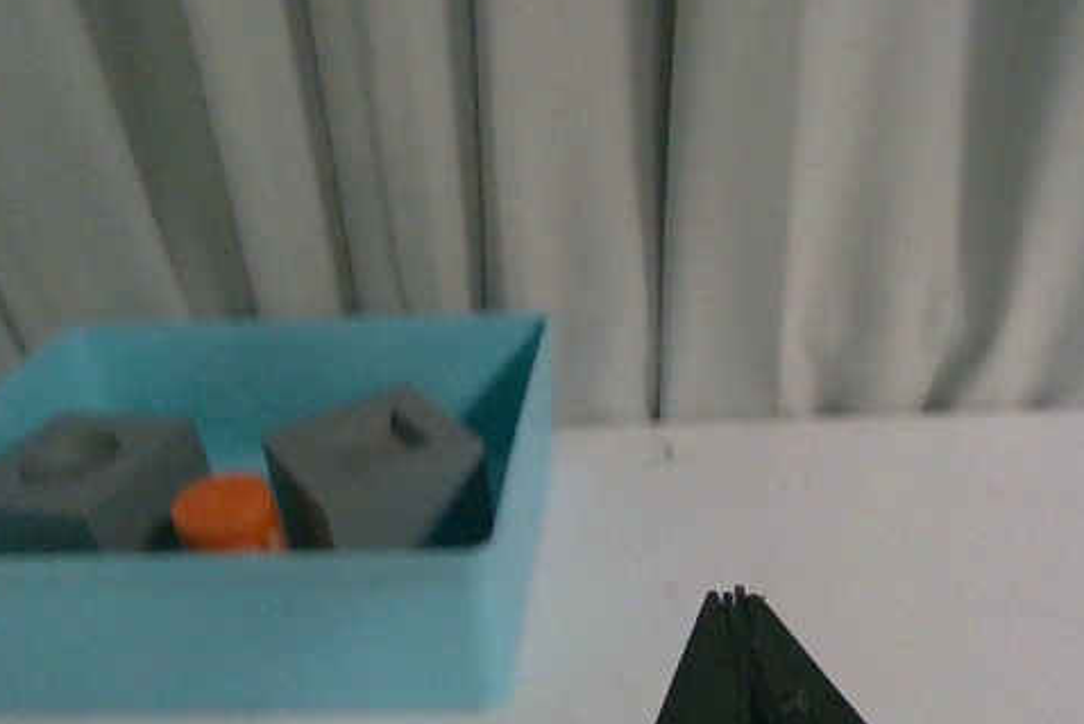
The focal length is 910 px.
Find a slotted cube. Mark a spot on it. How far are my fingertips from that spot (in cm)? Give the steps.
Where the fingertips would meet: pixel (696, 613), depth ≈ 10.0 cm
Slotted cube: pixel (384, 468), depth ≈ 46.5 cm
Ahead = object depth − fingertip depth = 46.5 − 10.0 = 36.5 cm
Right of the fingertips ≈ -13.2 cm
Down from the fingertips ≈ 0.8 cm
Total distance = √(ahead² + right² + down²) = √(36.5² + (-13.2)² + 0.8²) = 38.8 cm
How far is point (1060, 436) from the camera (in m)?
0.626
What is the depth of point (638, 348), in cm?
62.4
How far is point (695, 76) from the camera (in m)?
0.505
